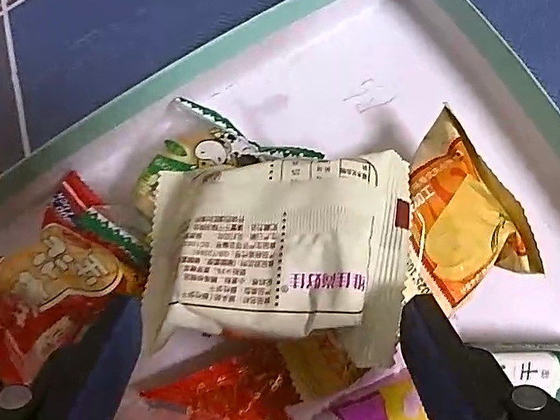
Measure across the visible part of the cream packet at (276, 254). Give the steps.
True size ≈ 5.2 cm
Edge pixels: (271, 338), (282, 159)
Apparent size = √((282 - 271)² + (338 - 159)²) = 179 px
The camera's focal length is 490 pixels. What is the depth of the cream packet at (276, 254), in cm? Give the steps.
Depth = focal length × true size / apparent size = 490 × 5.2 / 179 = 14.2 cm
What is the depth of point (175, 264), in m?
0.145
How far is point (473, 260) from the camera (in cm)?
13.8
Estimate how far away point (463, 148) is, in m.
0.152
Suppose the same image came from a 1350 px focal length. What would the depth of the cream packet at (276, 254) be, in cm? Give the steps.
Depth = focal length × true size / apparent size = 1350 × 5.2 / 179 = 39.2 cm
